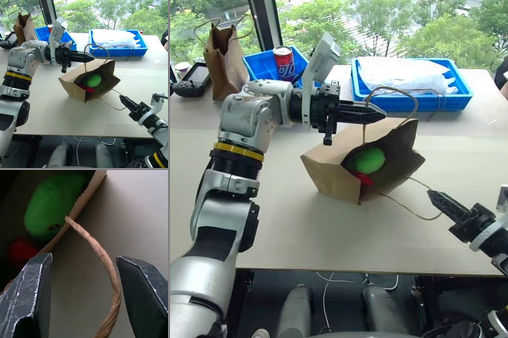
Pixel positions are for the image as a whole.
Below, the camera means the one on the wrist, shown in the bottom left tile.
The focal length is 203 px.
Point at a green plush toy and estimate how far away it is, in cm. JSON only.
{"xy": [52, 209], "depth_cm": 23.1}
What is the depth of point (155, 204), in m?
0.18
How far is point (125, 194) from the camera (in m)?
0.21
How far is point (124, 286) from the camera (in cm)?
9.0
